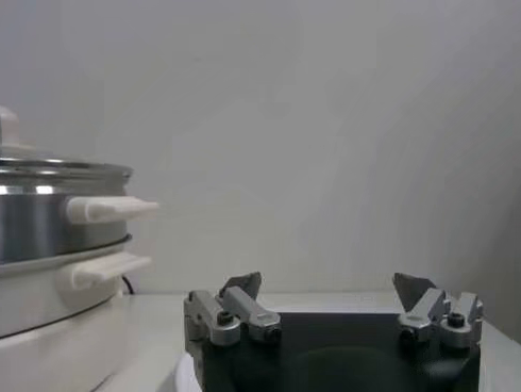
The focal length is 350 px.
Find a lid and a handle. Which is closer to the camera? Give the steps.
Lid: at (0, 158), depth ≈ 26.4 cm
Handle: at (89, 210), depth ≈ 31.0 cm
Compare the depths: 26.4 < 31.0
Closer to the camera: lid
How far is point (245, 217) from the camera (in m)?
0.698
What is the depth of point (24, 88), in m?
0.681
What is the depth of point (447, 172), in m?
0.709
